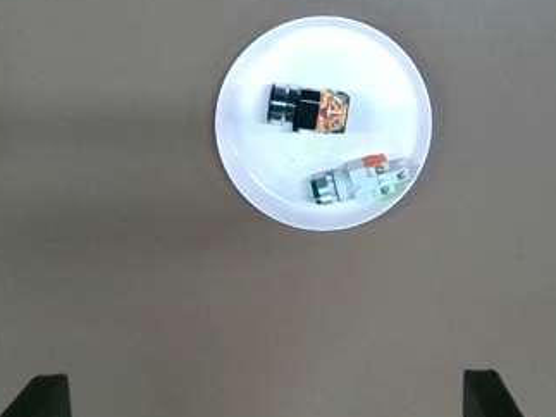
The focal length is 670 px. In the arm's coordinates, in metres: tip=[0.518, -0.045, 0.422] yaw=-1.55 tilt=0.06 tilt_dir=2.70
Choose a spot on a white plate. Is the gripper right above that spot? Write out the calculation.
White plate: pixel (319, 52)
Going straight down, the gripper lands at: (305, 129)
Error right in the image ~ 0.012 m
Error up in the image ~ 0.067 m
Image right, in the arm's axes = (cos(yaw), sin(yaw)) = (cos(-1.55), sin(-1.55)) = (0.021, -1.000)
Image up, in the arm's axes = (-sin(yaw), cos(yaw)) = (1.000, 0.021)
Move = error right * image right + error up * image up = 0.012 * (0.021, -1.000) + 0.067 * (1.000, 0.021) = (0.067, -0.011) m
New position = tip + move = (0.518, -0.045) + (0.067, -0.011) = (0.585, -0.056) m
Distance to move = sqrt(0.067**2 + (-0.011)**2) = 0.068 m
Lined up (within 0.02 m)? 0.068 >= 0.02, so no
